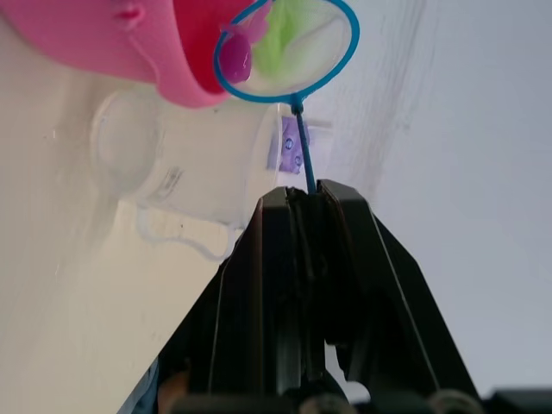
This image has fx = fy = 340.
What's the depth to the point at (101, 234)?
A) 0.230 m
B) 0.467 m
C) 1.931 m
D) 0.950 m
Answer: A) 0.230 m
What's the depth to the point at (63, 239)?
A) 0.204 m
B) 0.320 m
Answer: A) 0.204 m
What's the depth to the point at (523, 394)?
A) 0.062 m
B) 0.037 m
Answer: A) 0.062 m
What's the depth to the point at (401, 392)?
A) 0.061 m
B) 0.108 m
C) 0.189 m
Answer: A) 0.061 m
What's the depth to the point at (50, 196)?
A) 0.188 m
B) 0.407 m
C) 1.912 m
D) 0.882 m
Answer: A) 0.188 m
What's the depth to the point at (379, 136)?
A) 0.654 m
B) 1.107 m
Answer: A) 0.654 m
